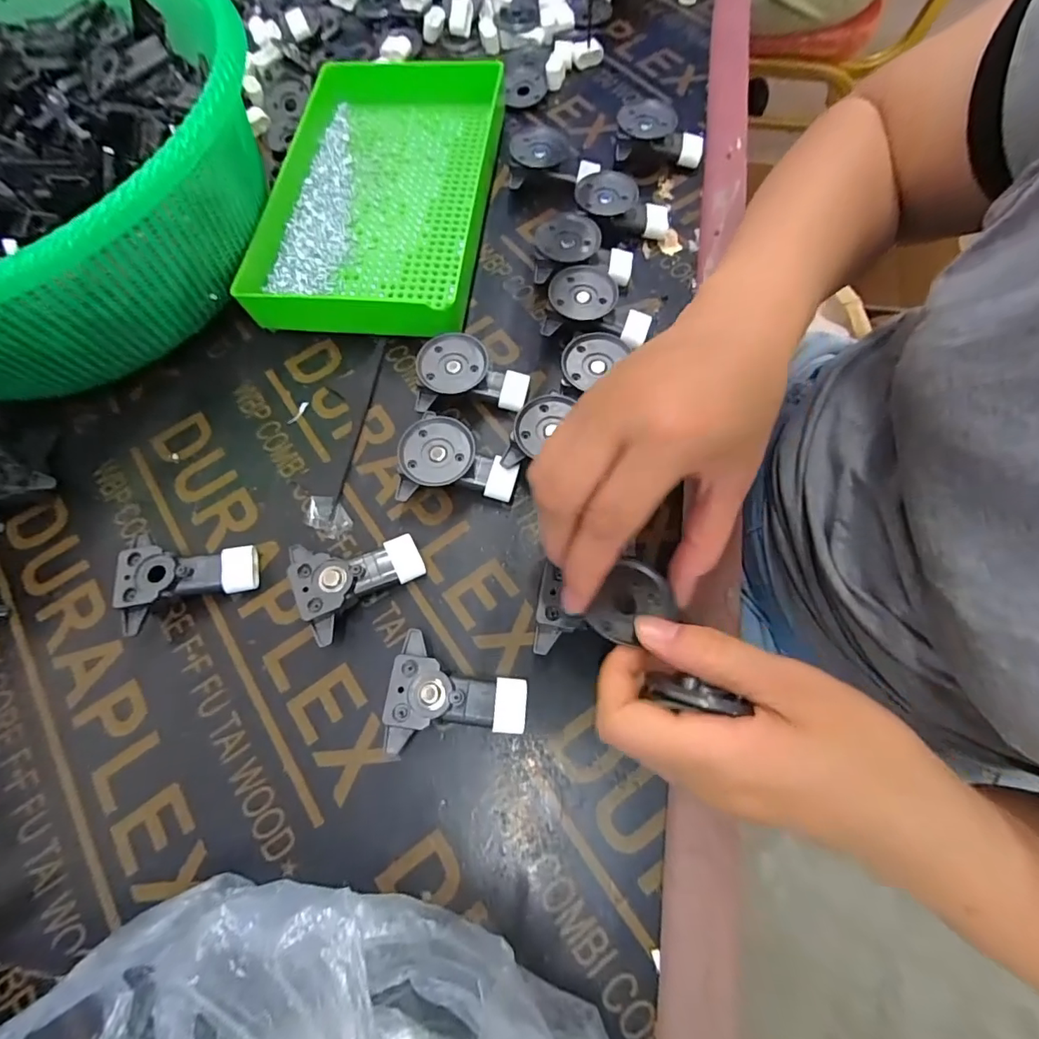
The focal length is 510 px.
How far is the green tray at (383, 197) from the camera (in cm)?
37.4
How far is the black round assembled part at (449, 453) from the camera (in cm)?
30.1
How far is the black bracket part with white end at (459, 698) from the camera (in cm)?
25.4
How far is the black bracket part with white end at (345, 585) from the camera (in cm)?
27.9
